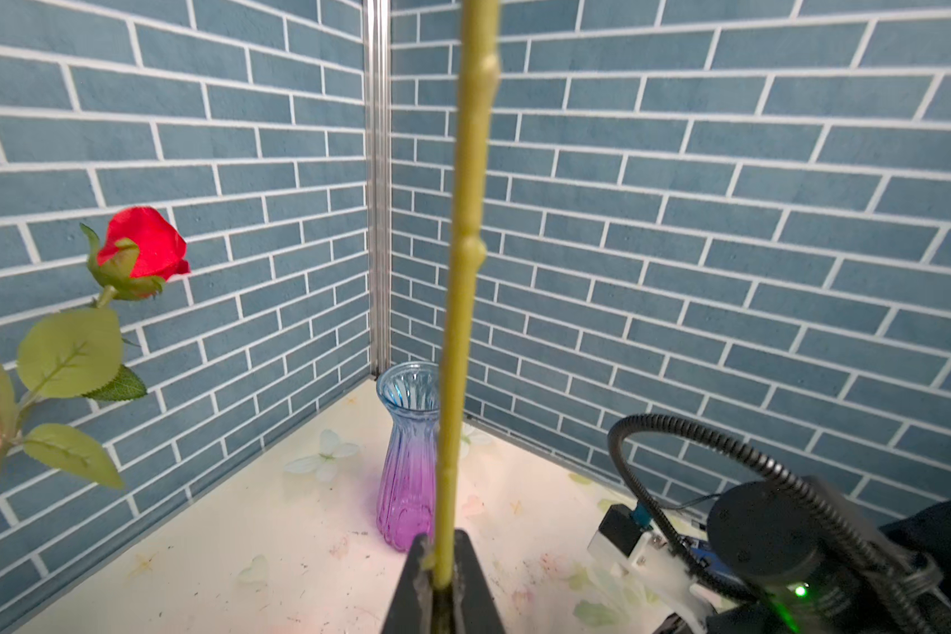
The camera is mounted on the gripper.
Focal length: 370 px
If a robot that mixes up left and right were told to grab the one on the right in this view, which of the red rose located at (141,225) or the vase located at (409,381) would it grab? the red rose
Which direction, left or right as seen in the image, should the red rose located at (141,225) be nudged to get it closer to the vase? right
With fake shallow focus locked on the nearest part of the scene, which of the vase or the red rose located at (141,225) would look crisper? the red rose
